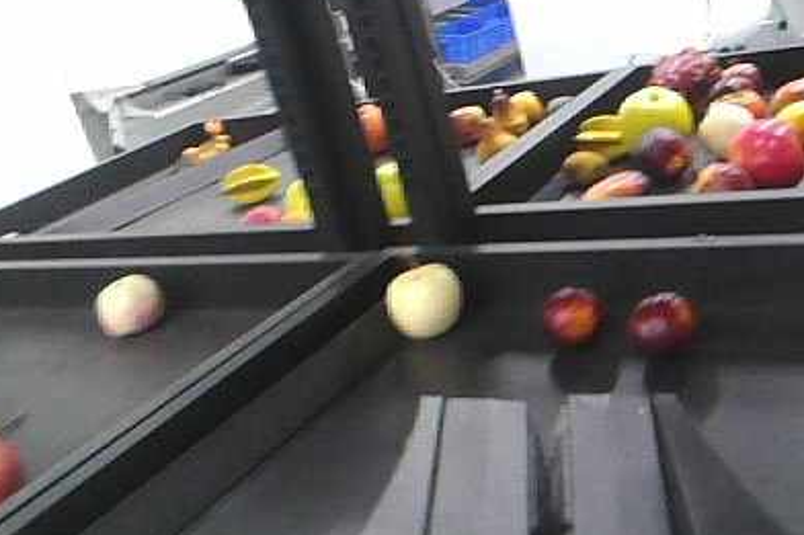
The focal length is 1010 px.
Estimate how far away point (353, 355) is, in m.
1.08
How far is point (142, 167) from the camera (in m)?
2.34
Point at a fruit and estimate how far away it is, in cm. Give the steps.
Position in the image: (423, 296)
Endpoints: (390, 319), (460, 284)
Apparent size = sqrt((460 - 390)**2 + (319 - 284)**2) = 78 px
Actual size ~ 8.5 cm
Distance = focal length * actual size / apparent size = 1010 * 8.5 / 78 = 110.1 cm
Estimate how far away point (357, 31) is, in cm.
111.0
